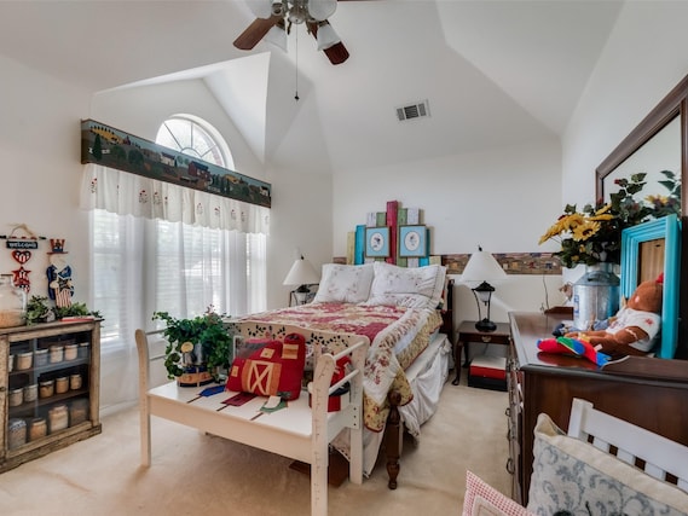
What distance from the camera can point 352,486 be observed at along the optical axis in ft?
5.63

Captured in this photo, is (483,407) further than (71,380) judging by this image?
Yes

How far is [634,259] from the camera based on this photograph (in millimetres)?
1249

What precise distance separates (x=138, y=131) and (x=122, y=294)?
1.39 m

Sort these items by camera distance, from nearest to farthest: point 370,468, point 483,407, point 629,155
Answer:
point 629,155 < point 370,468 < point 483,407

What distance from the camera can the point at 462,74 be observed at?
9.84ft

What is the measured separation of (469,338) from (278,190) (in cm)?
286

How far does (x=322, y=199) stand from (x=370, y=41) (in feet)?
7.06

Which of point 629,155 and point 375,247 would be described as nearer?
point 629,155

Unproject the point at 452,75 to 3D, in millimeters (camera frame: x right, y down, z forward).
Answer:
(1017, -1704, 3020)

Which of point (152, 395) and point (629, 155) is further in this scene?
point (152, 395)

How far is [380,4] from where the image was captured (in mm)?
2393

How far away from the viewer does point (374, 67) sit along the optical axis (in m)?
3.04

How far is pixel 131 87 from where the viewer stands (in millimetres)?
2719

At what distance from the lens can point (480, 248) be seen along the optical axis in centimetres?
362

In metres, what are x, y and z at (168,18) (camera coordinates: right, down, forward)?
(-1.24, -1.70, 2.32)

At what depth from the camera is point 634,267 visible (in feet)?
4.09

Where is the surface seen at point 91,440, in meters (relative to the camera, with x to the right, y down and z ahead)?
(-1.68, 1.21, 2.18)

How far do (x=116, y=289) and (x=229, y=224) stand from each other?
3.99ft

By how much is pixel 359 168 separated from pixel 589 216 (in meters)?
3.31

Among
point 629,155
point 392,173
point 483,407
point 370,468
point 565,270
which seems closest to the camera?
point 629,155

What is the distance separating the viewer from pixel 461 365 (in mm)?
3571

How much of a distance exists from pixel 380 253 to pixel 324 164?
56.7 inches
